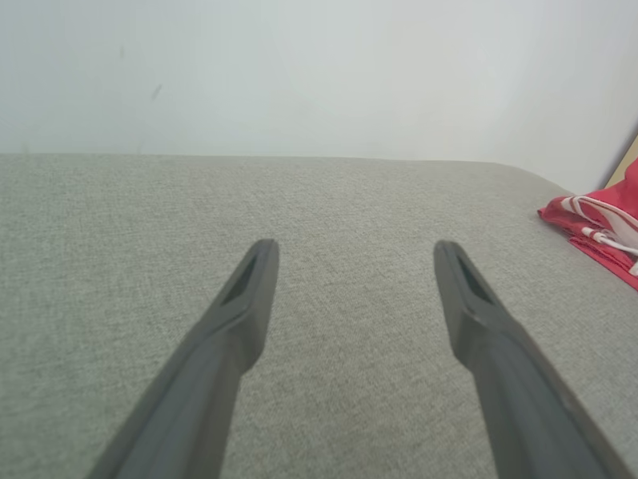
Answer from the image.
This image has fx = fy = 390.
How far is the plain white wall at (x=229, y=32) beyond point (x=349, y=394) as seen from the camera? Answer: ~27 centimeters
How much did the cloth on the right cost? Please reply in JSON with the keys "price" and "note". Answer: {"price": null, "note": "The photo doesn't show what it cost, so I can't tell."}
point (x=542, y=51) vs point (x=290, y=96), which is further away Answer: point (x=542, y=51)
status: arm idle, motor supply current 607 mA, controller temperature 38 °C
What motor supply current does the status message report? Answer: 607 mA
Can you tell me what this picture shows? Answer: Two dark gripper fingers reach out over a mostly empty grey surface, with a pale wall behind and a bit of red and white fabric at the right edge.
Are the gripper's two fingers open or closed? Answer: The two fingers are open, with a wide gap between them.
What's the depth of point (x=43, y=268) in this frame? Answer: ~15 centimeters
